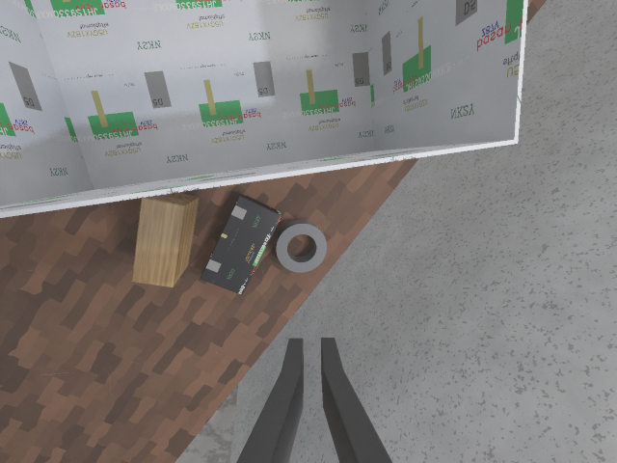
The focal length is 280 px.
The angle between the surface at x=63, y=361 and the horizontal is 0°.
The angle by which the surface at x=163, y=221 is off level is 0°.
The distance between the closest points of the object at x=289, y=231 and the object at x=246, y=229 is 7 mm.
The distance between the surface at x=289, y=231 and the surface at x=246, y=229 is 45 mm.
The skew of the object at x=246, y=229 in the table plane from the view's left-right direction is 62°.
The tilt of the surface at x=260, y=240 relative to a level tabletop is 0°.
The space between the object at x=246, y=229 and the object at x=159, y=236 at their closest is 17 mm.
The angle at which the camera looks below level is 73°.
